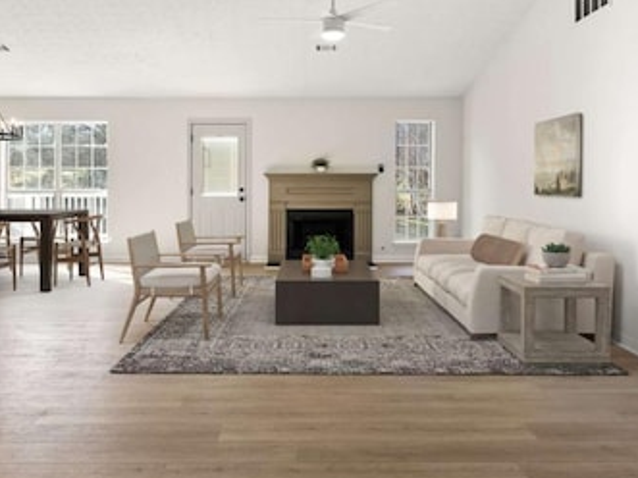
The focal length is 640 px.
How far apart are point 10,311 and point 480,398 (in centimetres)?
434

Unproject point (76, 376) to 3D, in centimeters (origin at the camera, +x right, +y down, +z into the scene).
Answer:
(-149, 83, 392)

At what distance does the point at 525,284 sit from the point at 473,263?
1.98 m

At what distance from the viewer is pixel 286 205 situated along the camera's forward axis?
9.25 m

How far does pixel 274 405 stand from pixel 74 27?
5.30 m

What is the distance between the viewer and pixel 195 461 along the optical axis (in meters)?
2.78

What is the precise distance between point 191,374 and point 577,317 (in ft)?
9.41

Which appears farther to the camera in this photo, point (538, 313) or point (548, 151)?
point (548, 151)

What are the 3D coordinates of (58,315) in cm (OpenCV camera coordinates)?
(-233, 67, 567)

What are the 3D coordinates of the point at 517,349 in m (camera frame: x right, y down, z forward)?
(1.33, 0.73, 4.46)

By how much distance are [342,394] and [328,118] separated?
6.37 metres

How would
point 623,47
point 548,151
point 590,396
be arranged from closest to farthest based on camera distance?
point 590,396, point 623,47, point 548,151

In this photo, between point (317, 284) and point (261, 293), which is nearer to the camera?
point (317, 284)

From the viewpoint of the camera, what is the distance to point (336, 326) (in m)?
5.31

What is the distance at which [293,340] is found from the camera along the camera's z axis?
15.8 feet

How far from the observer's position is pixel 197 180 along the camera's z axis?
9.47 metres

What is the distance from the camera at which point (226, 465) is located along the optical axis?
2.75 metres

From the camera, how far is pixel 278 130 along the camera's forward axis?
941cm

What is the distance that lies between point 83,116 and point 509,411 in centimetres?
792

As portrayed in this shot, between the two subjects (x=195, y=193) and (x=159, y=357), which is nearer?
(x=159, y=357)

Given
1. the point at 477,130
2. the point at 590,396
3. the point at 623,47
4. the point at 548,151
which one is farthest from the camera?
the point at 477,130

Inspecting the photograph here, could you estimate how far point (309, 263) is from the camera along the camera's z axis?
5961 mm

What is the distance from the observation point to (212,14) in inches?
260
